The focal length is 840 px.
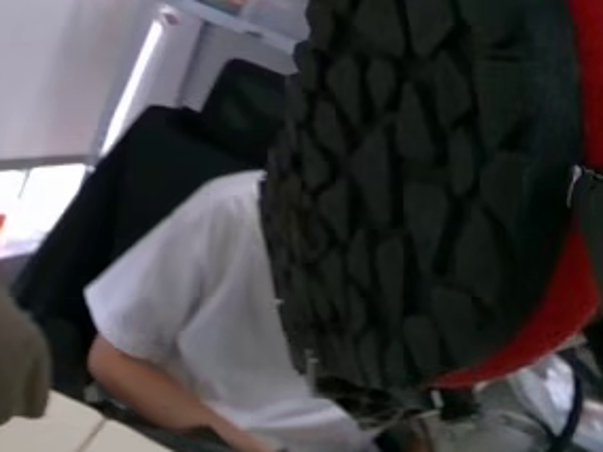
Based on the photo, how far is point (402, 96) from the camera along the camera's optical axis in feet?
0.442

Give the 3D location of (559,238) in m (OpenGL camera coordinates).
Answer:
(0.034, -0.001, -0.117)

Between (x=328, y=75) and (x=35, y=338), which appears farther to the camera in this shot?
(x=35, y=338)

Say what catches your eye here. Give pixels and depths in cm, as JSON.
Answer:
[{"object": "seated person", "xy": [200, 319], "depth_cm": 104.5}]

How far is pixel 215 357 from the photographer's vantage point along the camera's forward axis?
1.061 meters

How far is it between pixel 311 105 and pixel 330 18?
0.059 ft

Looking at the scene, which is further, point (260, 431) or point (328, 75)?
point (260, 431)

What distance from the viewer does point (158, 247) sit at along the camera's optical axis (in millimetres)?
1061

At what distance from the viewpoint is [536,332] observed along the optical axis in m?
0.124

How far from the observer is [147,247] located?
3.530 feet

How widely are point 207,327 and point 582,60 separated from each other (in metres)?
0.955

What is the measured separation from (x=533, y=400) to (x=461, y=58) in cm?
24.0

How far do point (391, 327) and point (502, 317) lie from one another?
26 millimetres

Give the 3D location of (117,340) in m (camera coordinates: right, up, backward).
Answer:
(-0.234, -0.145, -1.072)

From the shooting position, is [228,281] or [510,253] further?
[228,281]

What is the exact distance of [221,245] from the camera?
1027 mm

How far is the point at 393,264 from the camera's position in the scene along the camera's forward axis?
0.140m

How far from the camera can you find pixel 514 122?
114mm
